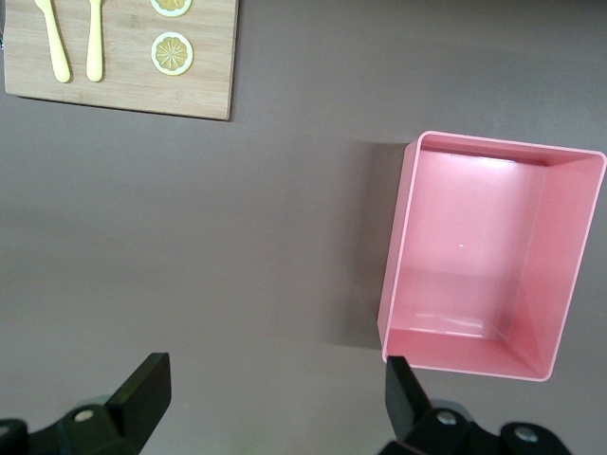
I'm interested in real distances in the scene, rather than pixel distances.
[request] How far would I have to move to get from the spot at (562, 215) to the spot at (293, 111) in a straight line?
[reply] About 42.0 cm.
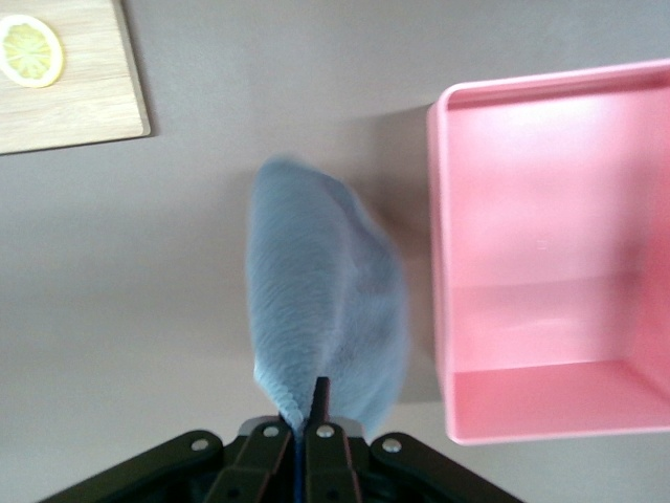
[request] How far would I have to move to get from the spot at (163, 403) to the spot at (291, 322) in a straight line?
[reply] About 44.2 cm.
